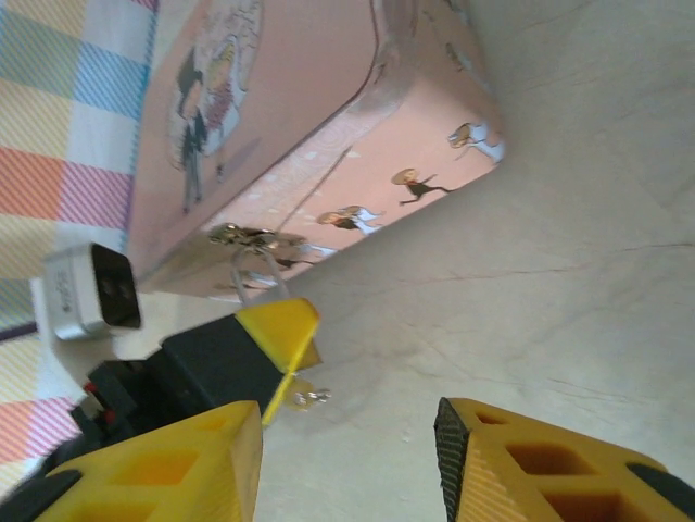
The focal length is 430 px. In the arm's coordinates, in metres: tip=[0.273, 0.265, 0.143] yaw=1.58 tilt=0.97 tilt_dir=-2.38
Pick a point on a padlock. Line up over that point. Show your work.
Padlock: at (261, 277)
Where the gripper would land: (561, 382)
Error right in the image ~ -0.174 m
Error up in the image ~ 0.062 m
Image right, in the arm's axes = (cos(yaw), sin(yaw)) = (cos(1.58), sin(1.58)) = (-0.009, 1.000)
Image up, in the arm's axes = (-sin(yaw), cos(yaw)) = (-1.000, -0.009)
Move = error right * image right + error up * image up = -0.174 * (-0.009, 1.000) + 0.062 * (-1.000, -0.009) = (-0.060, -0.175) m
New position = tip + move = (0.273, 0.265) + (-0.060, -0.175) = (0.213, 0.090) m
Distance to move = sqrt((-0.060)**2 + (-0.175)**2) = 0.185 m
Lined up already (within 0.02 m)? 0.185 >= 0.02, so no
